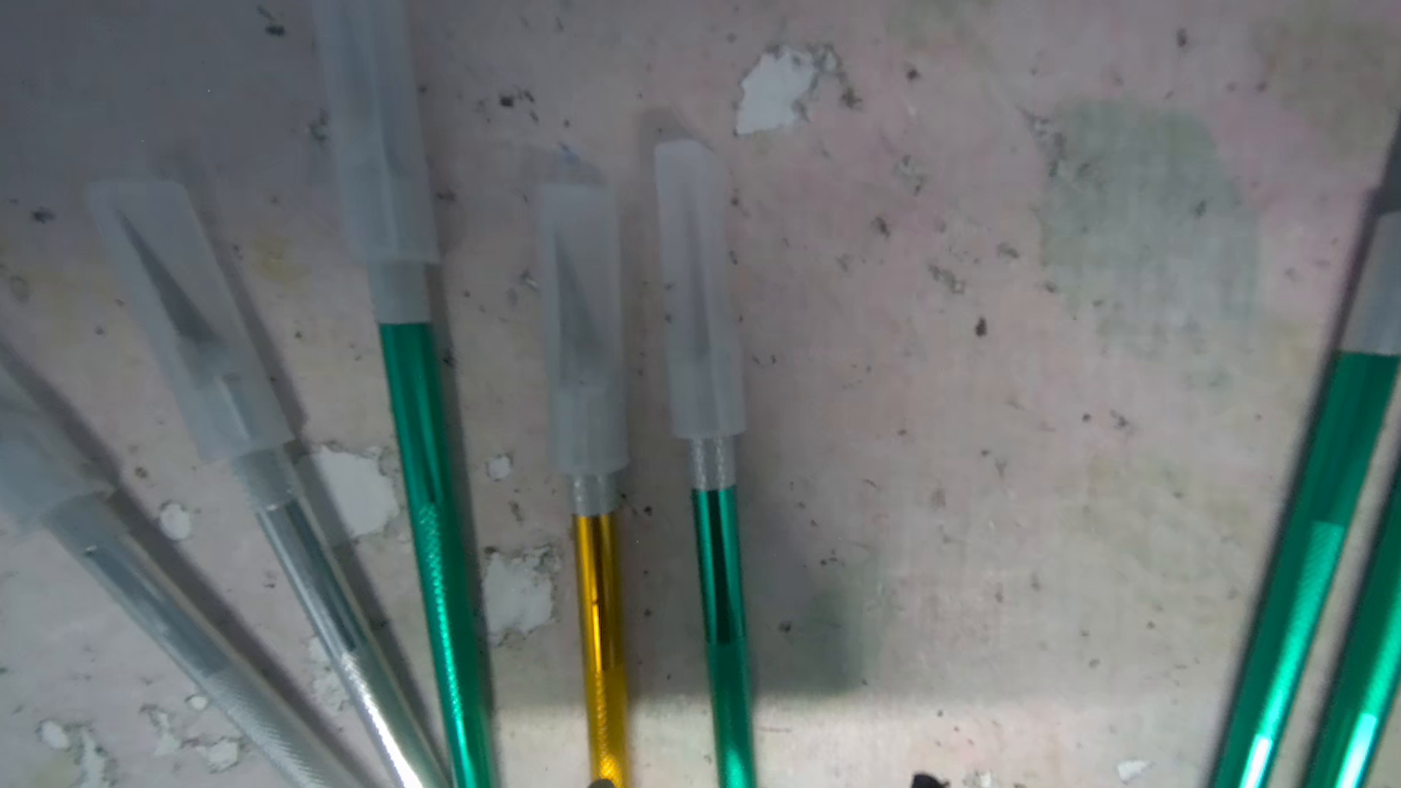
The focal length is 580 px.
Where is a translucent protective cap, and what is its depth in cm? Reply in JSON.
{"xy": [186, 310], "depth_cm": 9.3}
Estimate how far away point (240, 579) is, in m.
0.107
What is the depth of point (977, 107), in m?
0.088
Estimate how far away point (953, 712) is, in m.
0.113
